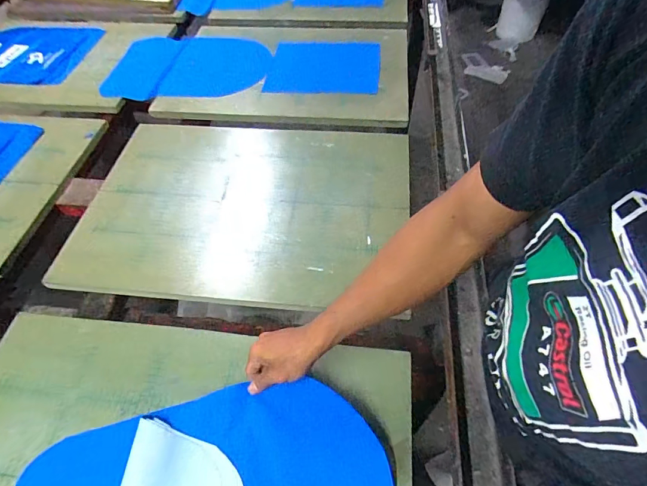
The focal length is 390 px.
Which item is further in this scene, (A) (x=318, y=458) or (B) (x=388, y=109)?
(B) (x=388, y=109)

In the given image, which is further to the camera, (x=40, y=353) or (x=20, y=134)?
(x=20, y=134)

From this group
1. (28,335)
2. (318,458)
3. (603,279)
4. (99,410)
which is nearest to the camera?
(603,279)

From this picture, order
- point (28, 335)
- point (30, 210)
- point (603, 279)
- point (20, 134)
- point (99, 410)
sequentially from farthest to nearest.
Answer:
1. point (20, 134)
2. point (30, 210)
3. point (28, 335)
4. point (99, 410)
5. point (603, 279)

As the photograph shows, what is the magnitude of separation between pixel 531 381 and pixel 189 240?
60.2 cm

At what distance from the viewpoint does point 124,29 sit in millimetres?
1215

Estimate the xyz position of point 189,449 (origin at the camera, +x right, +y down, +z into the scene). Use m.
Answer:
(-0.178, 0.272, 0.510)

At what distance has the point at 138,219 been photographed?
29.68 inches

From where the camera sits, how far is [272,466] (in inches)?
19.53

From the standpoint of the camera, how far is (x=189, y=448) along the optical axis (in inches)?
20.09

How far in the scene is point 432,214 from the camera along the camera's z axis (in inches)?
16.48

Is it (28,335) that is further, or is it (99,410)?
(28,335)

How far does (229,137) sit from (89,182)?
312mm

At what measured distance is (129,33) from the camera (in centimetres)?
120.8

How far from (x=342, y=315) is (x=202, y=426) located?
252mm

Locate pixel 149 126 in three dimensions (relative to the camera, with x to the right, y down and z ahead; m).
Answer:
(-0.414, -0.276, 0.914)

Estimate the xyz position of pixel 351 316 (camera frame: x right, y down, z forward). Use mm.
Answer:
(33, 88, 462)

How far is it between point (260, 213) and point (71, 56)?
917 mm

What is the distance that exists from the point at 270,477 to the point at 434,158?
0.678m

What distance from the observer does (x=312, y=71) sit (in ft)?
3.685

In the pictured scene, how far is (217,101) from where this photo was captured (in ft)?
3.106

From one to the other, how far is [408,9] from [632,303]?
150.7cm

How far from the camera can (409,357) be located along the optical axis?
571 mm
